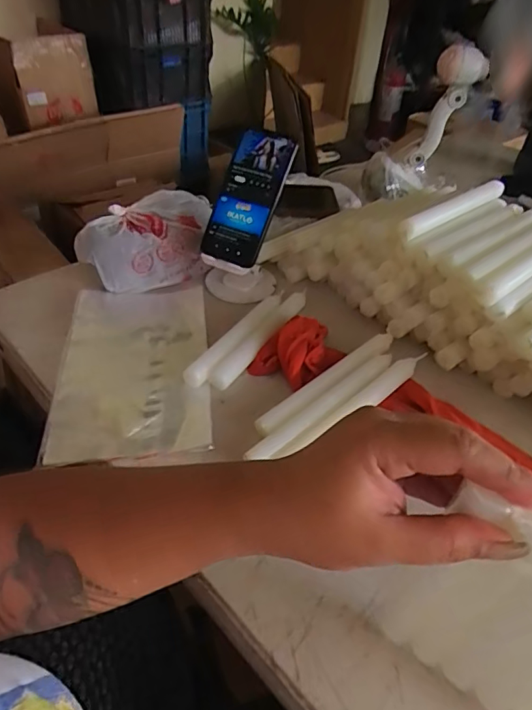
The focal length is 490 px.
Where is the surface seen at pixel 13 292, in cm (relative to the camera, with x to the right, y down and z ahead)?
(-31.5, -7.7, 61.2)

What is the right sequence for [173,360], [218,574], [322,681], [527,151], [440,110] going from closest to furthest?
[322,681] < [218,574] < [173,360] < [440,110] < [527,151]

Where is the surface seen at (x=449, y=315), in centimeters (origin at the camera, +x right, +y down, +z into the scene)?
(20.3, -4.4, 54.2)

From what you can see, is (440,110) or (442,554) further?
(440,110)

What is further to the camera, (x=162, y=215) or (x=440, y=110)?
(x=440, y=110)

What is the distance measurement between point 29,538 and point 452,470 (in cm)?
22.3

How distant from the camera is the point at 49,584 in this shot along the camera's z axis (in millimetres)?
266

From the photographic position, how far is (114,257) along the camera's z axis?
0.611 m

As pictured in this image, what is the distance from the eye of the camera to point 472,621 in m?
0.267

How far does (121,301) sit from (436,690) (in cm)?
51.0

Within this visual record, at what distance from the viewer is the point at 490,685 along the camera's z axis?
0.295 meters

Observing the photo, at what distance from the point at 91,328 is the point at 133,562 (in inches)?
14.11

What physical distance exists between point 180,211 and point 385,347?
320 millimetres

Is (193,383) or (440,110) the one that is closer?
(193,383)

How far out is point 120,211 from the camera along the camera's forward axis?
65.2 cm

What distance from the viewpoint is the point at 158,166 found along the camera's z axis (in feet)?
6.665

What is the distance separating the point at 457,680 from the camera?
31.6 cm

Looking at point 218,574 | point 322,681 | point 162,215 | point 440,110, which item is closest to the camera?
point 322,681

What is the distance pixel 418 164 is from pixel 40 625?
915 mm

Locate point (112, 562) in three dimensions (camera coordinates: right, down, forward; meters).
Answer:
(-0.081, 0.109, 0.259)

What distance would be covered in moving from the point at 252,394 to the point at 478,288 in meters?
0.255

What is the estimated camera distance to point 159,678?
545 mm

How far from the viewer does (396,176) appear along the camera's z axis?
0.882 meters
